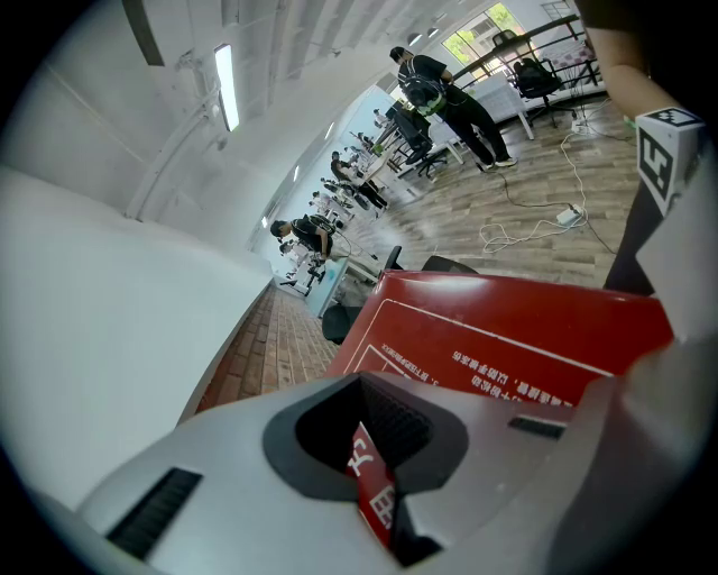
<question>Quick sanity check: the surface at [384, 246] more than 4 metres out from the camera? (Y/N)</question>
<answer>N</answer>
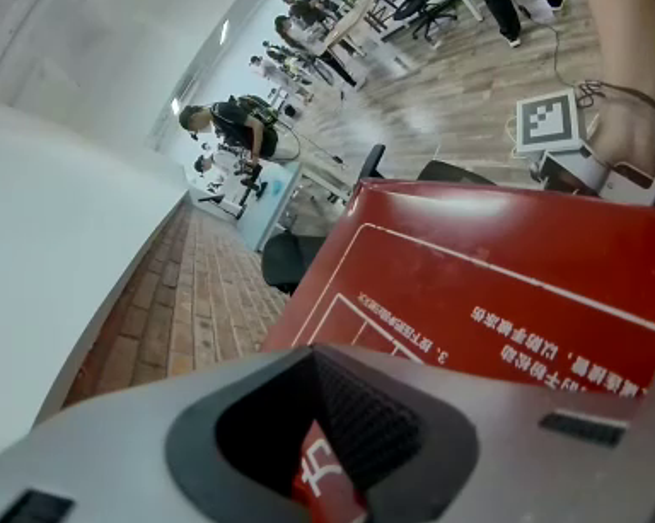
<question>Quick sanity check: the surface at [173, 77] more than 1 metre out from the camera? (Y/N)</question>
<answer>Y</answer>
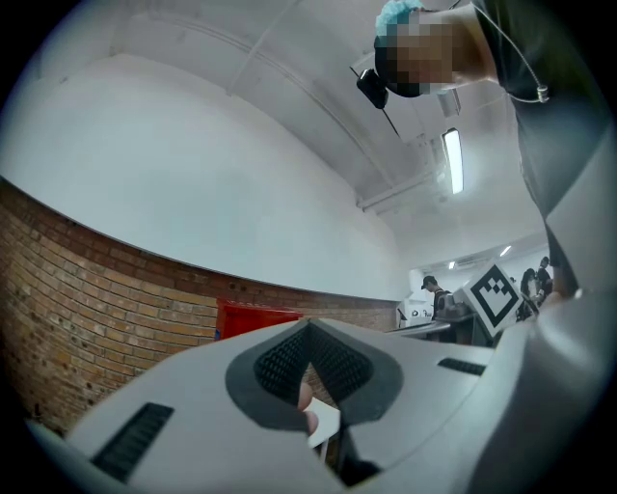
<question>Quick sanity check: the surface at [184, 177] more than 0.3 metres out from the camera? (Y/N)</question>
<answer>Y</answer>
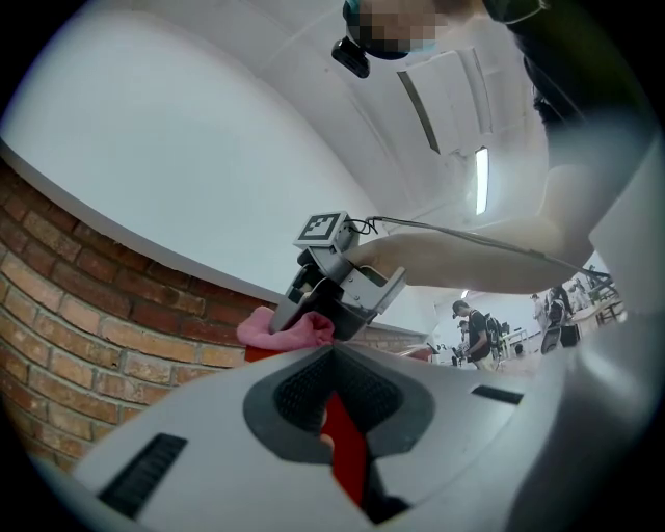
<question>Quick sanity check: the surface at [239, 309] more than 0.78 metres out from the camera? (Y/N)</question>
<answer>N</answer>
